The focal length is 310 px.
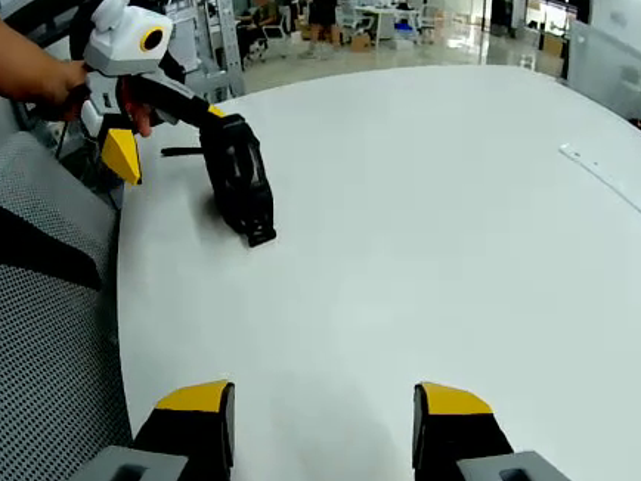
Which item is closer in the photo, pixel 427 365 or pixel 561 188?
pixel 427 365

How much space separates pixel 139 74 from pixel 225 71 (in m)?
0.93

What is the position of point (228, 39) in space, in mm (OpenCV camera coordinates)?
(-339, -730, 930)

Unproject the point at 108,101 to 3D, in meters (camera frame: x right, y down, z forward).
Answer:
(-0.192, -0.124, 0.213)

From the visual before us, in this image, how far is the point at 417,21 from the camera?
3.73m

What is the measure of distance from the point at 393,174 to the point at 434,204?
0.06 metres

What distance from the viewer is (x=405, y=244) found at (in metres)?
0.24

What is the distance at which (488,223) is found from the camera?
24.9cm

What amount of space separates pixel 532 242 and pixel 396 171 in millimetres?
153

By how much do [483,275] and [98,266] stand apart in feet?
1.13

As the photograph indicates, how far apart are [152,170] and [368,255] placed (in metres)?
0.31

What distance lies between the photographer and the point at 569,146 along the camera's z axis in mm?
347

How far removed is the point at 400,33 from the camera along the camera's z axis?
3.80 m

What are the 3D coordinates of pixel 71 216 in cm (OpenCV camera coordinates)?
(-26.1, -2.3, 25.1)

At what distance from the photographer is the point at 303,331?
0.637 ft

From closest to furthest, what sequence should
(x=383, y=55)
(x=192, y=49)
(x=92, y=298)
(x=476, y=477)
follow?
(x=476, y=477)
(x=92, y=298)
(x=192, y=49)
(x=383, y=55)

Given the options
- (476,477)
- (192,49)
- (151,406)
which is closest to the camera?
(476,477)

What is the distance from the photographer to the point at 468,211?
10.28 inches

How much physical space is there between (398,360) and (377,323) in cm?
2.9

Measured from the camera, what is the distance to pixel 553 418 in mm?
129

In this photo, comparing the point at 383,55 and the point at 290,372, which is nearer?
the point at 290,372

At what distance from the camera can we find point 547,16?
3127 millimetres

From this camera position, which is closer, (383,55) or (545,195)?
(545,195)
